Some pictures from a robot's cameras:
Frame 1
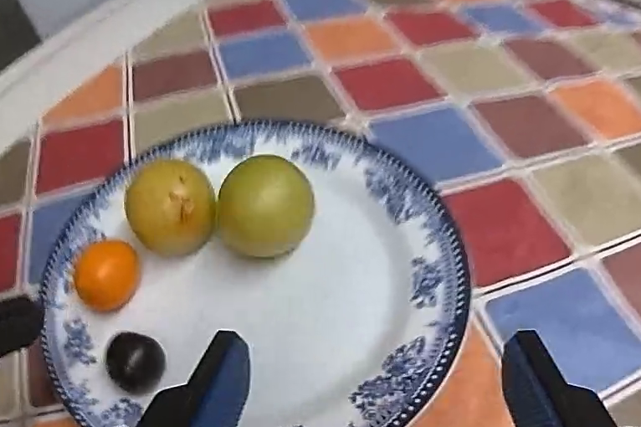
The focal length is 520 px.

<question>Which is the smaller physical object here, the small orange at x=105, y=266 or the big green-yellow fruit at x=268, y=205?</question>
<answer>small orange</answer>
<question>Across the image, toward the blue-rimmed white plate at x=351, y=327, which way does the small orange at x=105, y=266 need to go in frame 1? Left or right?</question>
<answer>right</answer>
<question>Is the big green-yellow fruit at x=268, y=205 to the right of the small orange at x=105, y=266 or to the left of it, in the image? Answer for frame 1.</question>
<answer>right</answer>
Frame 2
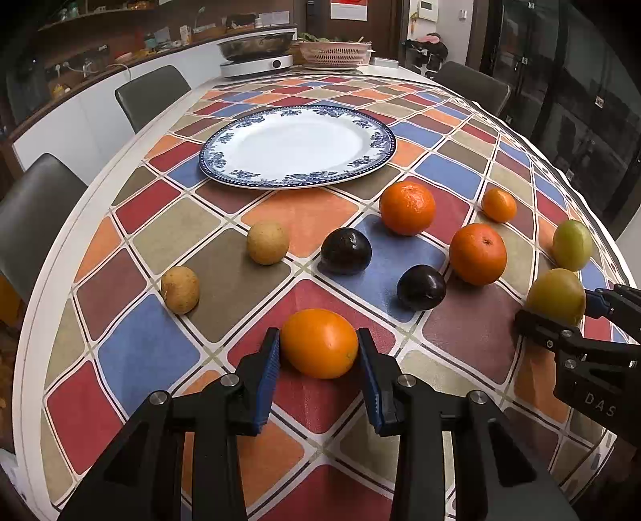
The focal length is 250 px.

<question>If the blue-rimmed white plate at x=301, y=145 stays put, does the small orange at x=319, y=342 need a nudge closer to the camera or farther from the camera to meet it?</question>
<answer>farther</answer>
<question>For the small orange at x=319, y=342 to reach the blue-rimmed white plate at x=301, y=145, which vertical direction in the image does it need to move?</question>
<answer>up</answer>
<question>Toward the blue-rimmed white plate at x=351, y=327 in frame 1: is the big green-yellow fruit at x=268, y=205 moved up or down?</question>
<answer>down</answer>
